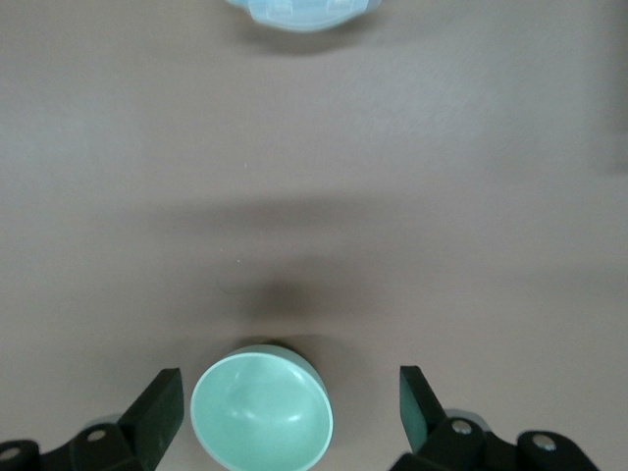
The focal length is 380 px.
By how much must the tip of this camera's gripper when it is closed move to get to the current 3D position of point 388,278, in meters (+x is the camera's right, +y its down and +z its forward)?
(0.078, -0.021, 0.195)

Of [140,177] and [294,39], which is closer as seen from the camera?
[294,39]

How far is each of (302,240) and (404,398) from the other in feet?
0.759

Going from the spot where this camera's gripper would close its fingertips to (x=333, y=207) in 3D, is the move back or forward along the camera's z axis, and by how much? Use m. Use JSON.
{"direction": "forward", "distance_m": 0.186}

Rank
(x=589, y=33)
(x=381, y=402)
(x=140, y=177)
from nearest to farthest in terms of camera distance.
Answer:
(x=589, y=33), (x=140, y=177), (x=381, y=402)

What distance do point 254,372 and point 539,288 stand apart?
0.935 feet

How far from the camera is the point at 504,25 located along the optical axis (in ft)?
0.995

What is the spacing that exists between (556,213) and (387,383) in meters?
0.224

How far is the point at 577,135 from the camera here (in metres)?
0.314

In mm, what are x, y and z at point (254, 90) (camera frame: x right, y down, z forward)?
(-55, -130, 335)

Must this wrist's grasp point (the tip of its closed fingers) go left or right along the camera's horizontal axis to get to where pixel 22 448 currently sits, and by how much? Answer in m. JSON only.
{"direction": "left", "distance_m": 0.066}

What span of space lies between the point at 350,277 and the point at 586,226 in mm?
211

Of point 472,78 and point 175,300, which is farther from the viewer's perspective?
point 175,300

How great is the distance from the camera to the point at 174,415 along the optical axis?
0.465 feet

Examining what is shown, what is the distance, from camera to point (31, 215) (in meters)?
0.385

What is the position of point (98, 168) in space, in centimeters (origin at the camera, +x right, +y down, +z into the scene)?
(-21.2, -6.7, 36.7)

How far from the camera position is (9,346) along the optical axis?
16.63 inches

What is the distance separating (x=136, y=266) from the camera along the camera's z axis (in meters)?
0.385

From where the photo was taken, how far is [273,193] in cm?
35.3

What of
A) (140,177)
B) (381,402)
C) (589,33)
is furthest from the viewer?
(381,402)

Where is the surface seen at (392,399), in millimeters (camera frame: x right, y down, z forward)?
(77, 166, 385)

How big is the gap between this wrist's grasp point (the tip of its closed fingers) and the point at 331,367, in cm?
23.5

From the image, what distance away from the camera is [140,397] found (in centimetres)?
12.5

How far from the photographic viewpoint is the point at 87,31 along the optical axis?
0.340 m

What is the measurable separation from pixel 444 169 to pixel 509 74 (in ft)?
0.299

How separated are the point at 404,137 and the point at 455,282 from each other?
0.140 m
